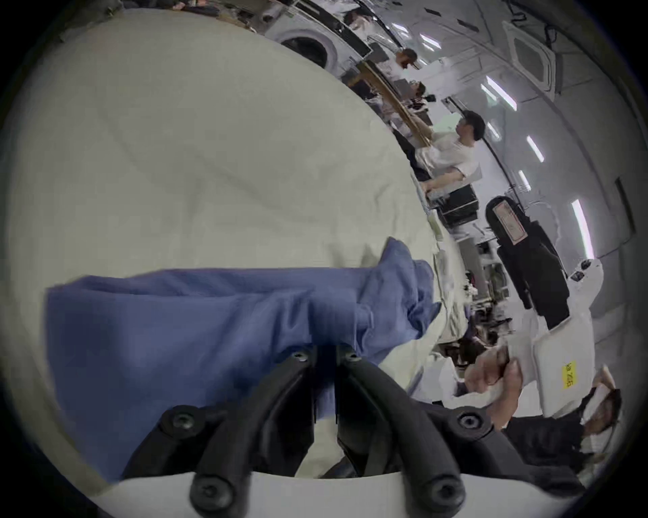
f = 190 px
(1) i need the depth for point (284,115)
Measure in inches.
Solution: 8.8 inches
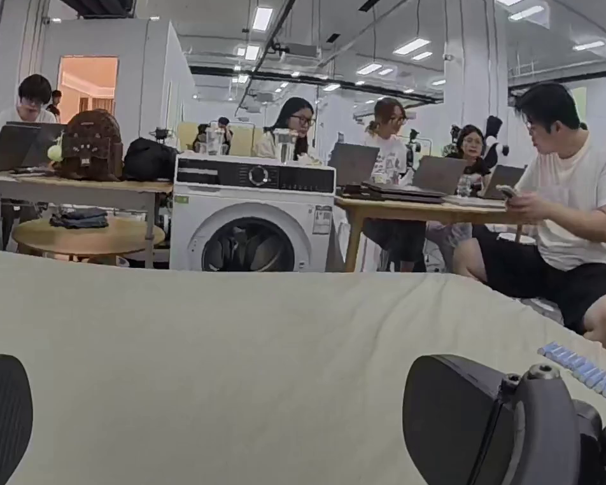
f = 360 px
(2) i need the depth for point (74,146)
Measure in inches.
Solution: 41.9 inches
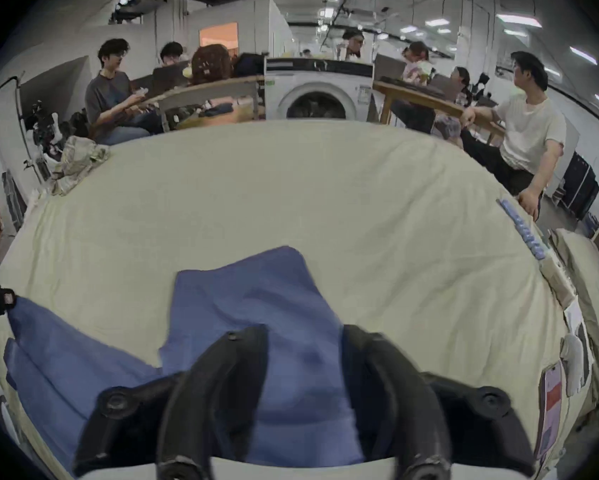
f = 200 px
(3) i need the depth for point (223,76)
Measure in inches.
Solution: 33.0 inches
